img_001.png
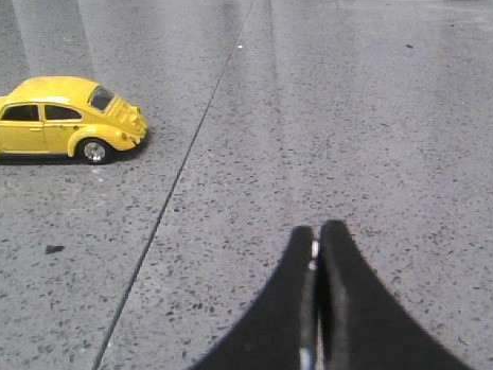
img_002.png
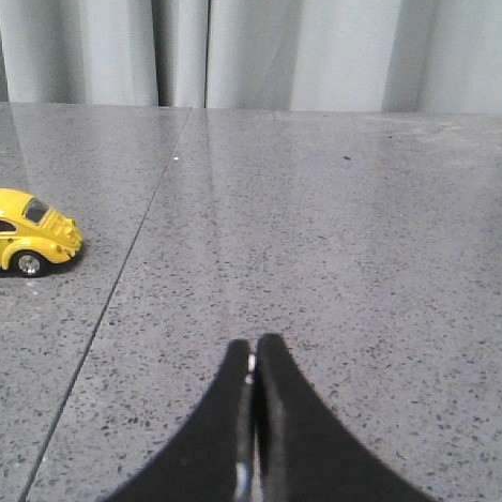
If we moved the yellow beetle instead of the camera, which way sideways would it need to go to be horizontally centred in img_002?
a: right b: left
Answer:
a
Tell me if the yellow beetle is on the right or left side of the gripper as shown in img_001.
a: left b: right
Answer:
a
